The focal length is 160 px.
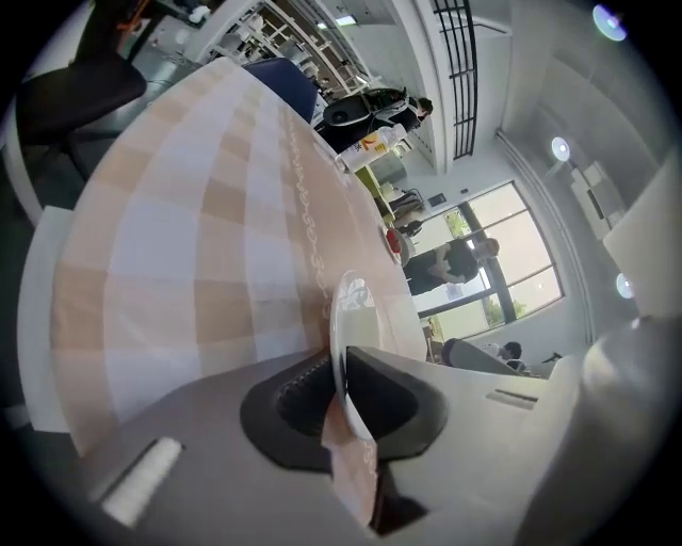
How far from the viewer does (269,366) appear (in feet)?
0.255

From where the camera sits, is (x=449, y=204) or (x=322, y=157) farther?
(x=449, y=204)

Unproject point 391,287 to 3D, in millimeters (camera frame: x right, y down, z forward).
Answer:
(117, 41, 360)

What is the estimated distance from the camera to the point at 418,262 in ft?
5.207

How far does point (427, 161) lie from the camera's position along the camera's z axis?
3861 millimetres

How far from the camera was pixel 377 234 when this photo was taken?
17.64 inches

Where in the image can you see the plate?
(346, 310)

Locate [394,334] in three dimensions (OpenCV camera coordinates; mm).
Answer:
(95, 115, 266)

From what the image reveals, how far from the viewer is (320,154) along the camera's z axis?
11.75 inches

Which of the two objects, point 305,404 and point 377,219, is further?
point 377,219

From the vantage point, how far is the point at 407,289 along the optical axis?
0.540m

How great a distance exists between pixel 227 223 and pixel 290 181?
0.346ft

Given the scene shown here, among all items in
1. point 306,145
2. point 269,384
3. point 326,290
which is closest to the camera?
point 269,384

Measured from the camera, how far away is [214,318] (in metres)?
0.065

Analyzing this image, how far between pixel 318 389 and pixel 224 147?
0.624 ft

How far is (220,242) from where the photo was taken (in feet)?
0.262

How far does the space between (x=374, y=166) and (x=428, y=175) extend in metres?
1.640

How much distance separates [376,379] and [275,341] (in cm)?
6.1
